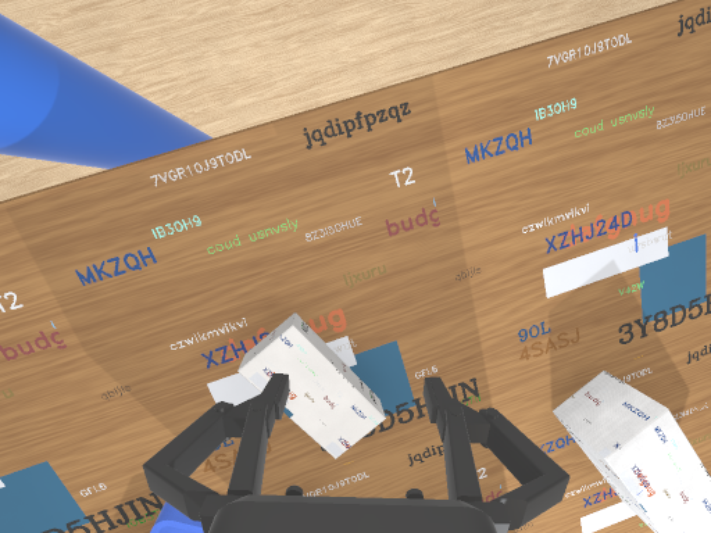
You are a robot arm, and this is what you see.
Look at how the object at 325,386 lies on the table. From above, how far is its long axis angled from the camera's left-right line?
approx. 51 degrees
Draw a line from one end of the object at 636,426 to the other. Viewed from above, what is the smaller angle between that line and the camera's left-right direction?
approx. 50 degrees
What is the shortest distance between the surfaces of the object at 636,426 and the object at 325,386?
approx. 7 inches
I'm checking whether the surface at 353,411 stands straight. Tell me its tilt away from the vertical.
approx. 90 degrees
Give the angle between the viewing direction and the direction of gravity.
approx. 15 degrees
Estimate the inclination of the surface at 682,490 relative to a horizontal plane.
approx. 0 degrees
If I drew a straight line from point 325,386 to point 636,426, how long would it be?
approx. 10 inches
